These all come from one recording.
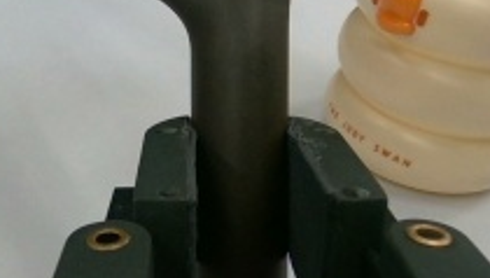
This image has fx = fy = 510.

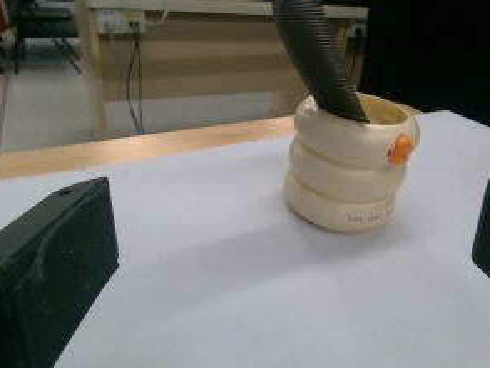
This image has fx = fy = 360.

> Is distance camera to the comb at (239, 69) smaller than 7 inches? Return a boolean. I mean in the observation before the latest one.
true
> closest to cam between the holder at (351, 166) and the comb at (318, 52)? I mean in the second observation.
comb
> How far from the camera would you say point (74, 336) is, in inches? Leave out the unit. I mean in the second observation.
8.4
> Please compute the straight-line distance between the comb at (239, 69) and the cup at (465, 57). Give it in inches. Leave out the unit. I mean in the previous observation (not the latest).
5.6
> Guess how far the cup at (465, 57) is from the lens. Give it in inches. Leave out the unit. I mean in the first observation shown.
7.9
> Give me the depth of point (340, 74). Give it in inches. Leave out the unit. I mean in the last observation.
9.7
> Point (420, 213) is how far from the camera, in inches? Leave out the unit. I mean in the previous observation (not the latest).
9.2
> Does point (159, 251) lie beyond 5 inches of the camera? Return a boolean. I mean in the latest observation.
true
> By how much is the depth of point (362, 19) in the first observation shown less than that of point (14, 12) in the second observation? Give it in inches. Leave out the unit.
114.9
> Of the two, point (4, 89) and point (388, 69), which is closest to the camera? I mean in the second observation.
point (388, 69)
